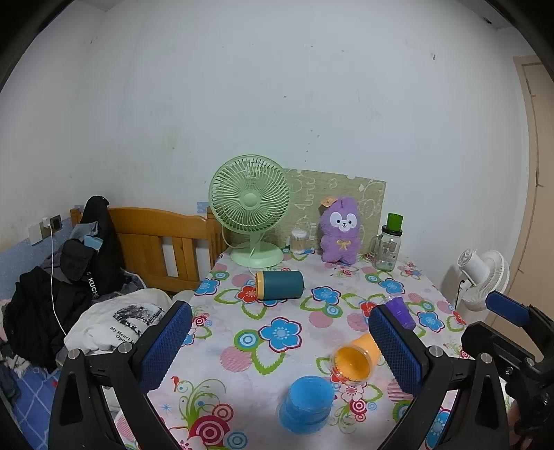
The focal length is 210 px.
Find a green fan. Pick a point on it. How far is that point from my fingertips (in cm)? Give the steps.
Where the fingertips would meet: at (278, 297), depth: about 13.1 cm
Green fan: at (249, 188), depth: about 51.5 cm
Forward = object depth - fingertip depth = 51.5 - 13.1 = 38.4 cm
Right of the fingertips: about -7.4 cm
Down from the fingertips: about -16.8 cm
Total distance = sqrt(forward^2 + right^2 + down^2) = sqrt(38.4^2 + (-7.4)^2 + (-16.8)^2) = 42.6 cm
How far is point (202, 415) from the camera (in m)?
0.210
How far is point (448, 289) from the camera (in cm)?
82.0
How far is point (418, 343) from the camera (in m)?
0.069
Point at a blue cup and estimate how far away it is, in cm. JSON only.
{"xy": [304, 410], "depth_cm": 17.6}
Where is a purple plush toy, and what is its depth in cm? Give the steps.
Position in the image: (339, 222)
Edge pixels: (322, 231), (358, 230)
Apparent size = sqrt((358 - 322)^2 + (231 - 230)^2) = 36 px
Actual size: about 12.1 cm
Depth = focal length * actual size / apparent size = 210 * 12.1 / 36 = 70.6 cm
